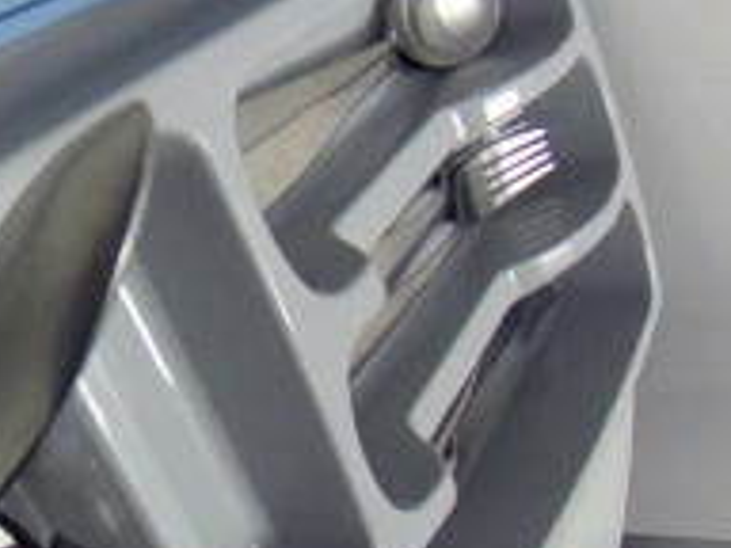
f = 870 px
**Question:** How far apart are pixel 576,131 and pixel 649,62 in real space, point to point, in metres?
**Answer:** approx. 0.270 m

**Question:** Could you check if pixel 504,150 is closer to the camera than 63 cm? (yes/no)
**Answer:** yes

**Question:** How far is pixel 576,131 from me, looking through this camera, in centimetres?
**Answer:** approx. 37.2 cm

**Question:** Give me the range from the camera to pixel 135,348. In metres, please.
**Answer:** approx. 0.192 m

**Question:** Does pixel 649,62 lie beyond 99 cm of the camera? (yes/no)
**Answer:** no

